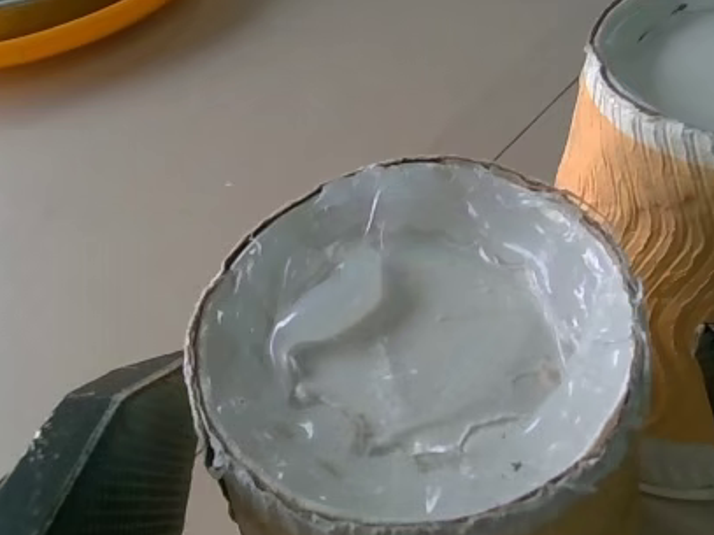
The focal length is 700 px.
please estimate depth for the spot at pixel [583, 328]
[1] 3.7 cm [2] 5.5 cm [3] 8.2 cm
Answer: 3
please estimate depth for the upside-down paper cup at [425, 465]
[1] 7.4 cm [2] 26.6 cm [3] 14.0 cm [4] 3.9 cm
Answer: 1
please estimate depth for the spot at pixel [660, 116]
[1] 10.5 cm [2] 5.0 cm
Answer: 1
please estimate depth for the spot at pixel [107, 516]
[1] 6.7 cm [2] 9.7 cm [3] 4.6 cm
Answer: 1
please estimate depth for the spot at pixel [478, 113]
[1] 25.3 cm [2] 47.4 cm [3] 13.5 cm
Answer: 1
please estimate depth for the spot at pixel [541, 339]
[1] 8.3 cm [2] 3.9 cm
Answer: 1
